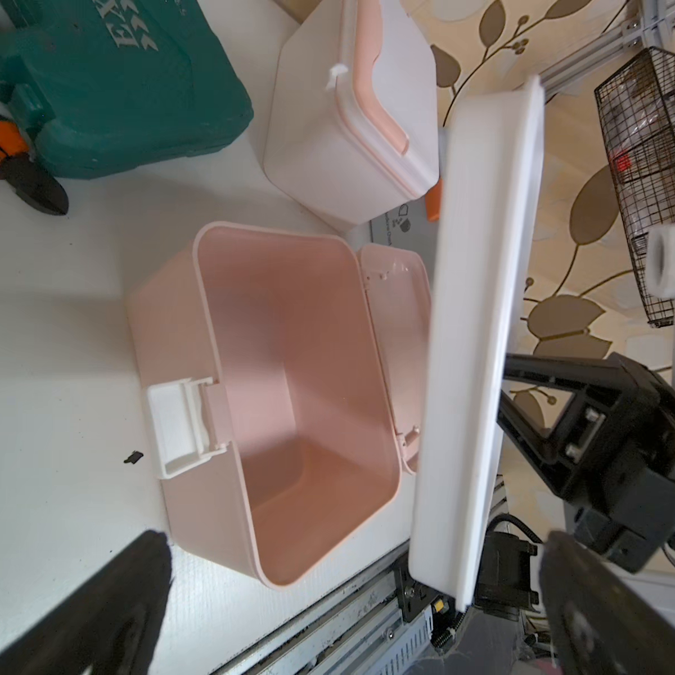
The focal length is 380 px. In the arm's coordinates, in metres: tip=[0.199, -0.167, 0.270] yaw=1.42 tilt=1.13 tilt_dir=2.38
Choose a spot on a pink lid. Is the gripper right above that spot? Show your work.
Pink lid: pixel (378, 256)
Going straight down, the gripper lands at: (56, 512)
Gap right in the image ≈ 0.165 m
Gap up in the image ≈ 0.205 m
Image right, in the arm's axes = (cos(yaw), sin(yaw)) = (cos(1.42), sin(1.42)) = (0.150, 0.989)
Image up, in the arm's axes = (-sin(yaw), cos(yaw)) = (-0.989, 0.150)
Move = gap right × image right + gap up × image up = 0.165 × (0.150, 0.989) + 0.205 × (-0.989, 0.150) = (-0.178, 0.194) m
New position = tip + move = (0.199, -0.167) + (-0.178, 0.194) = (0.021, 0.027) m
Distance to move = √((-0.178)² + 0.194²) = 0.263 m
Lined up (within 0.02 m)? 0.263 ≥ 0.02, so no
